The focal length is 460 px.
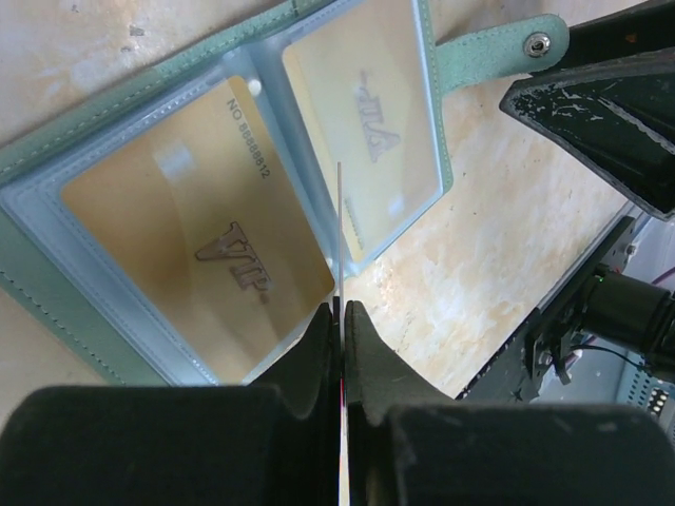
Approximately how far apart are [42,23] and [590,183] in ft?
1.230

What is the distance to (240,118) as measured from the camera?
125 mm

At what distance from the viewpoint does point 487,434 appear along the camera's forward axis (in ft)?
0.103

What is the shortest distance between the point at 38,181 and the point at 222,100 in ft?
0.156

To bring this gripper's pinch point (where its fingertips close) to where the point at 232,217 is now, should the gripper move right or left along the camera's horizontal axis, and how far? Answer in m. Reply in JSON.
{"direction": "left", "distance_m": 0.032}

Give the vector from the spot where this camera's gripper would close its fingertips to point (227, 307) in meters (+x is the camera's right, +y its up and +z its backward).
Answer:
(-0.036, 0.003, 0.007)

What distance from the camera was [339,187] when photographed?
0.521 ft

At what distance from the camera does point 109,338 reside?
0.406ft

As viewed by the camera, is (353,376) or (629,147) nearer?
(353,376)

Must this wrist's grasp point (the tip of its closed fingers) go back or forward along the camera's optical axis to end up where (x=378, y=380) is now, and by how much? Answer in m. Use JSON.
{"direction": "back", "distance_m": 0.067}

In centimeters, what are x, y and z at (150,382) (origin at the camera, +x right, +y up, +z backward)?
(-5.7, -3.9, -13.8)

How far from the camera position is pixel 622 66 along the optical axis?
0.159m

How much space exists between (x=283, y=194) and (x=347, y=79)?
4.2 cm

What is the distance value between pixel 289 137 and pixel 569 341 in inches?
14.71

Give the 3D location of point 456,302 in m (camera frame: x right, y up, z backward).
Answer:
(0.071, -0.029, -0.272)

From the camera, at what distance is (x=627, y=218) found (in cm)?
45.4

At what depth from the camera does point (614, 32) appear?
0.186 meters

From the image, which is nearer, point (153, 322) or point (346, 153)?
point (153, 322)

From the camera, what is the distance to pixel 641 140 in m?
0.172

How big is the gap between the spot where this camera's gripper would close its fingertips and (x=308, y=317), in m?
0.025

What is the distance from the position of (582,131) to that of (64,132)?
18.0cm

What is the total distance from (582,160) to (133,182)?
170mm

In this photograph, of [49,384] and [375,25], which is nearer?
[49,384]

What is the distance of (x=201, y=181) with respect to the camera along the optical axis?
12.2 cm

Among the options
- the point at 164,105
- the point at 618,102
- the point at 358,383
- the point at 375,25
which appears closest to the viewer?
the point at 358,383

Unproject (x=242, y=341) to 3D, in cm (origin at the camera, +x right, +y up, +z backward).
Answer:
(-3.2, -2.9, -15.1)

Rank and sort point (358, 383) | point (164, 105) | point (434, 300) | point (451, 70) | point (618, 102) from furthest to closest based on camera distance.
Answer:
1. point (434, 300)
2. point (451, 70)
3. point (618, 102)
4. point (164, 105)
5. point (358, 383)
